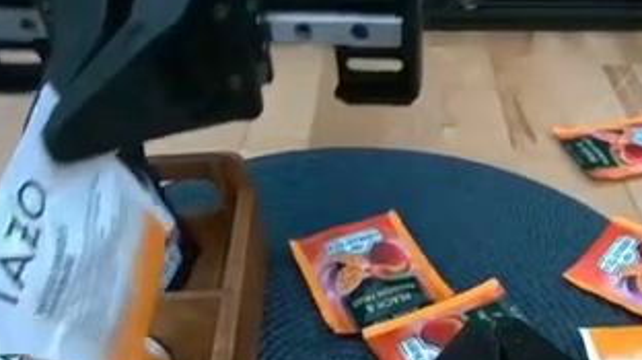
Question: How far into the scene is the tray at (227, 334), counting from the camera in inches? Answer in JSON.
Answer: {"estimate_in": 10.8}

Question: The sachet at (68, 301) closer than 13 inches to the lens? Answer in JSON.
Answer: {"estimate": true}

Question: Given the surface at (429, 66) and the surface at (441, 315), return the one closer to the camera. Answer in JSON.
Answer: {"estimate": "surface at (441, 315)"}

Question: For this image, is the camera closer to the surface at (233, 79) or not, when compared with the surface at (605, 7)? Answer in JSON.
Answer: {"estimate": true}

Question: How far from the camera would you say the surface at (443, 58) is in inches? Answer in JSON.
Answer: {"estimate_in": 22.0}

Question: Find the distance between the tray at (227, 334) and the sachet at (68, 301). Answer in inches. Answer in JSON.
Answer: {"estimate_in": 3.4}

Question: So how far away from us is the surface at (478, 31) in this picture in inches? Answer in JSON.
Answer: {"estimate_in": 23.4}

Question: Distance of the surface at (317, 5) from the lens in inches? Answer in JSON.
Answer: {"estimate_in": 9.6}

